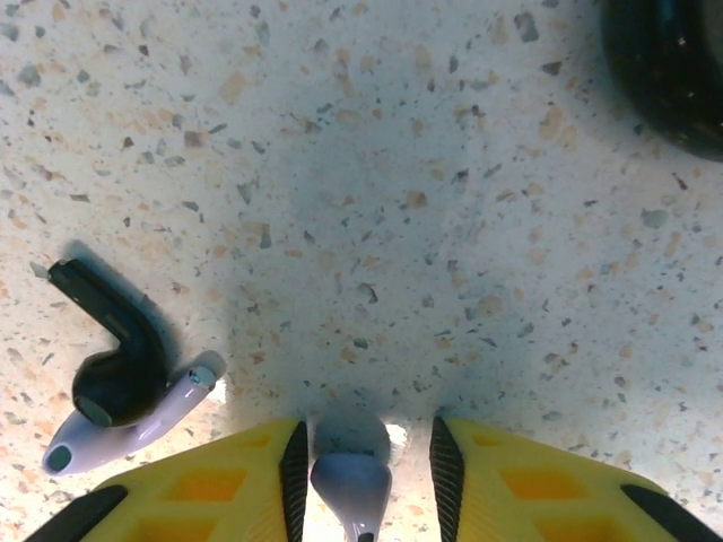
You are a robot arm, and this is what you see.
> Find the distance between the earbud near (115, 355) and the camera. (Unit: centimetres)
Estimated at 8.1 centimetres.
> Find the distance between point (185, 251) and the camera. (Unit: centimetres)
Estimated at 8.3 centimetres.
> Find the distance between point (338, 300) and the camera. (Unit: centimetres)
Estimated at 8.5 centimetres.
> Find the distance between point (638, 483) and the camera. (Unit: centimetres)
Estimated at 6.2 centimetres.
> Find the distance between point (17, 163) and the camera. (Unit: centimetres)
Estimated at 7.9 centimetres.
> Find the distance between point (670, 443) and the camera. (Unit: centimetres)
Estimated at 9.2 centimetres.
